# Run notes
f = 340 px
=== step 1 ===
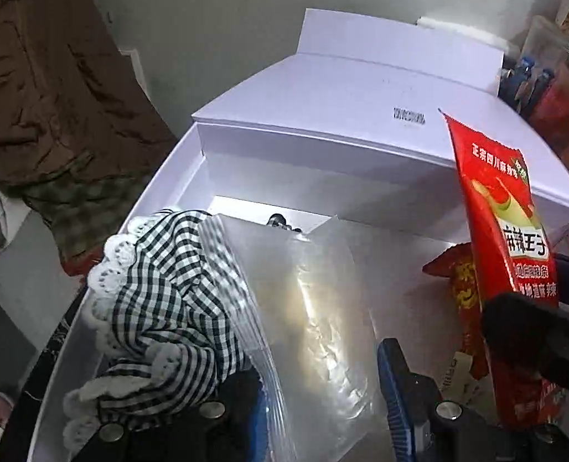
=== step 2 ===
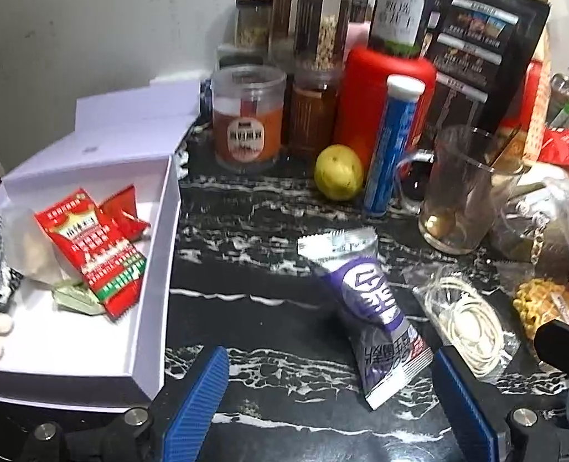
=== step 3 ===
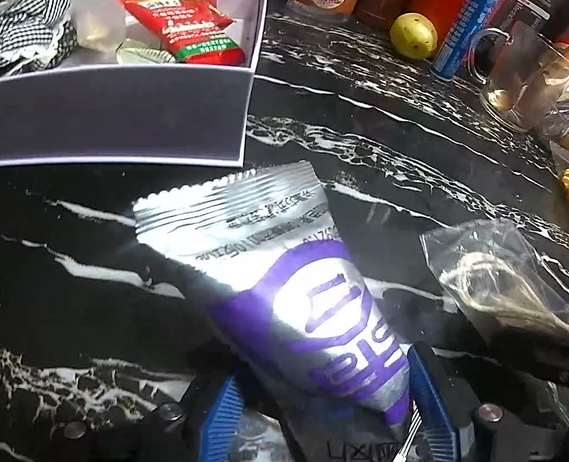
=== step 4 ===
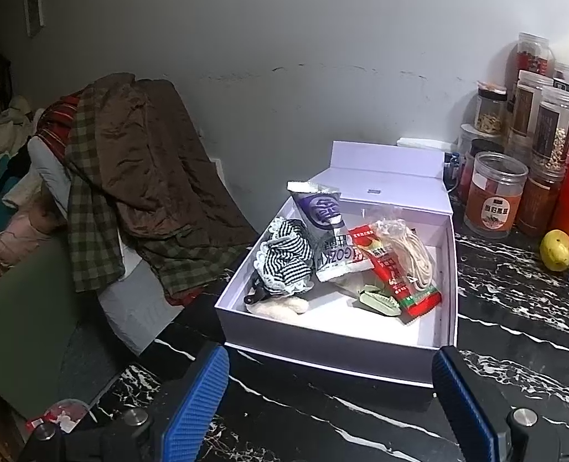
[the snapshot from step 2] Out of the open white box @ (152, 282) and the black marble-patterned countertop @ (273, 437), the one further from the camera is the open white box.
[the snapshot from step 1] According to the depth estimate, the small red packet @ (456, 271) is 0.147 m from the camera.
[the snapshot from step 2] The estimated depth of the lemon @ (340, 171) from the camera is 0.334 m.
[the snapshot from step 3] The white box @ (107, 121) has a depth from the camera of 0.147 m.
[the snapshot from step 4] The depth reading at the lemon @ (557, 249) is 0.344 m.
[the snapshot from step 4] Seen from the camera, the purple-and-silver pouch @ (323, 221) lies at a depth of 0.351 m.
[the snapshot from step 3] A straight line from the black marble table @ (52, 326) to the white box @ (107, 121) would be 0.098 m long.
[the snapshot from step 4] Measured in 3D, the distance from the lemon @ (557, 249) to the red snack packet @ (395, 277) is 0.241 m.
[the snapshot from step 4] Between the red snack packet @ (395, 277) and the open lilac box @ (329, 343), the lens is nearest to the open lilac box.
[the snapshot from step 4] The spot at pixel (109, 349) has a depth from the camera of 1.048 m.
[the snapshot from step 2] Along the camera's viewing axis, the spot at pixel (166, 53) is 0.517 m out.
